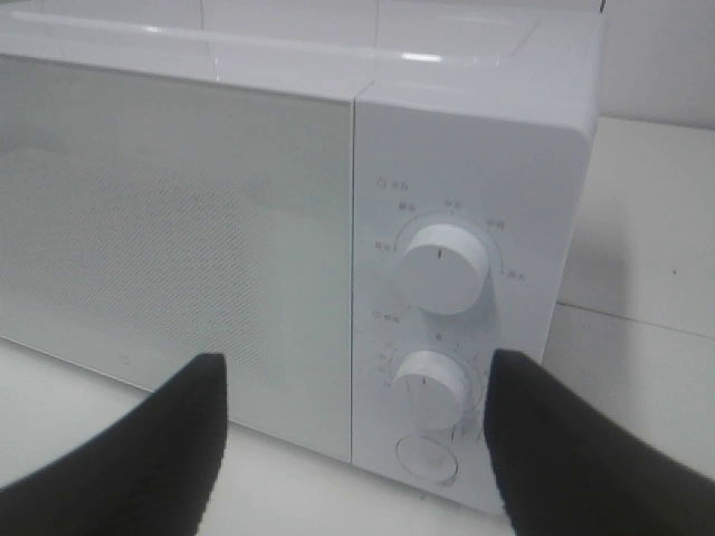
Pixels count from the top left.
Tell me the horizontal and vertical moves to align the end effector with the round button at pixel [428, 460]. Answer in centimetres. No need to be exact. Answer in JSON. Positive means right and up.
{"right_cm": 4, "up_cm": -16}

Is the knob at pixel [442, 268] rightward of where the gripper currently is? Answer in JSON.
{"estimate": true}

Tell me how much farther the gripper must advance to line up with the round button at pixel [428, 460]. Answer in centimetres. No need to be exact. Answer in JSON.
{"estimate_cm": 15}

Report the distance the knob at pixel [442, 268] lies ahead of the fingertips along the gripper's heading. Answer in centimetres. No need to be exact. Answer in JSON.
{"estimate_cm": 11}

